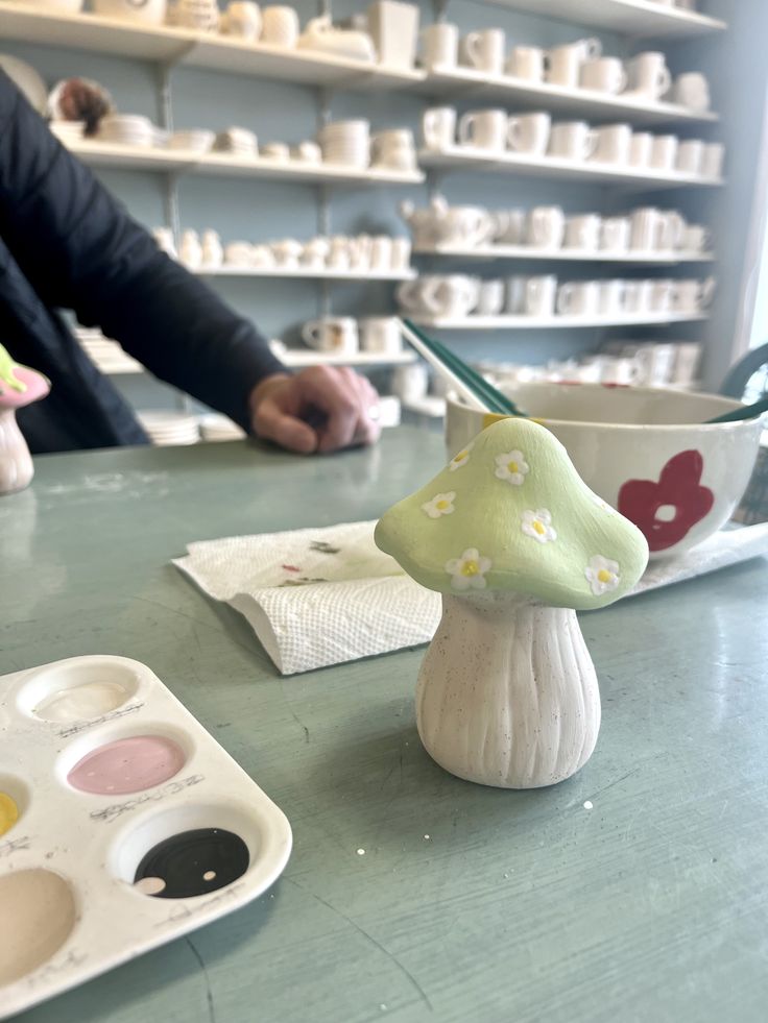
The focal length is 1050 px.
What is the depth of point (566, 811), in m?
0.333
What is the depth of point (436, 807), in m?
0.333
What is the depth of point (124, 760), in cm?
33.8
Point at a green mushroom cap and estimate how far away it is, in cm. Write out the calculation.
Pixel: (514, 525)
Edge pixels: (393, 506), (646, 547)
Span in pixels = √((646 − 393)² + (547 − 506)²) = 256 px
True span ≈ 8.0 cm
Distance = focal length × true span ÷ span in pixels = 1050 × 8.0 ÷ 256 = 32.8 cm
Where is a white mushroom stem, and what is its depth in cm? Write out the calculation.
Pixel: (508, 692)
Edge pixels: (475, 594), (537, 786)
Span in pixels = √((537 − 475)² + (786 − 594)²) = 202 px
True span ≈ 6.5 cm
Distance = focal length × true span ÷ span in pixels = 1050 × 6.5 ÷ 202 = 33.8 cm
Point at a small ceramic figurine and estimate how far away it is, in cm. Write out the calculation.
Pixel: (510, 603)
Edge pixels: (510, 787), (513, 418)
Span in pixels = √((513 − 510)² + (787 − 418)²) = 369 px
True span ≈ 11.8 cm
Distance = focal length × true span ÷ span in pixels = 1050 × 11.8 ÷ 369 = 33.6 cm
